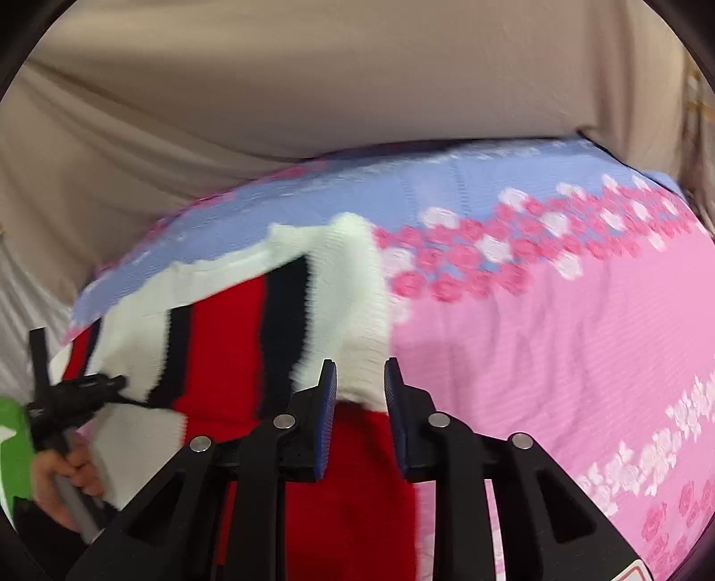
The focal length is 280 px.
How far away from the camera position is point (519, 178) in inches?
11.56

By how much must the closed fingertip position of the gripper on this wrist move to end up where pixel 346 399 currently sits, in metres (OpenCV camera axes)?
(-0.009, 0.031, 0.051)

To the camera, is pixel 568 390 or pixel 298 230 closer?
pixel 568 390

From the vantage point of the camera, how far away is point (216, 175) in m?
0.463

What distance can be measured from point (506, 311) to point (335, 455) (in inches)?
6.97

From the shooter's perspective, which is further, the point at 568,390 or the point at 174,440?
the point at 174,440

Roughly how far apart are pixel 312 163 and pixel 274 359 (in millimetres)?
392

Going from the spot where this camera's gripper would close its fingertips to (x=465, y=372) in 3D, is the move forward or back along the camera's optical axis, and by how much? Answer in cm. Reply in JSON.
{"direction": "forward", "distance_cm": 6.4}

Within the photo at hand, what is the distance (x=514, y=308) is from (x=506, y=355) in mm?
45

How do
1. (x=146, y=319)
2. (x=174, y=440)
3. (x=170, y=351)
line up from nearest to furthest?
(x=174, y=440) < (x=170, y=351) < (x=146, y=319)

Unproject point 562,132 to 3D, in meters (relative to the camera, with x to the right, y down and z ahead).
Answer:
(0.329, -0.272, 0.291)

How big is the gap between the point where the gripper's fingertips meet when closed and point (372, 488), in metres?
0.090

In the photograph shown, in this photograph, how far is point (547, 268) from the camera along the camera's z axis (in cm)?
22.0

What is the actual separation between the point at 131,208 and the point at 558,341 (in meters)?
0.809

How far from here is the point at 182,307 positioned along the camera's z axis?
30.1cm

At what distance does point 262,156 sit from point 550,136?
512mm

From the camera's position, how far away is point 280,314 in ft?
0.825

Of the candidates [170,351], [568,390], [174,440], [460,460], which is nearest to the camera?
[460,460]

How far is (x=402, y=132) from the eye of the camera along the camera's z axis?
0.356 metres

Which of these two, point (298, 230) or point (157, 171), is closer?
point (298, 230)

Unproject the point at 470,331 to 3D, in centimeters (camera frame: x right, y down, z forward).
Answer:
(9.0, 2.5, 21.0)

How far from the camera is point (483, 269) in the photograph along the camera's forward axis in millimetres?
239

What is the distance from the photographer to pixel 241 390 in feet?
0.720

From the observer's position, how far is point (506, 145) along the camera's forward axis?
1.125 feet

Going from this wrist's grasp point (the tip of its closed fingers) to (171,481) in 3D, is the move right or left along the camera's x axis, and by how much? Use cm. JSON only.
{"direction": "left", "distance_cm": 5.1}

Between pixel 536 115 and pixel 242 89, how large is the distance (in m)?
0.423

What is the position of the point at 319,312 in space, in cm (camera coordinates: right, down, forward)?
(-3.4, 1.0, 23.6)
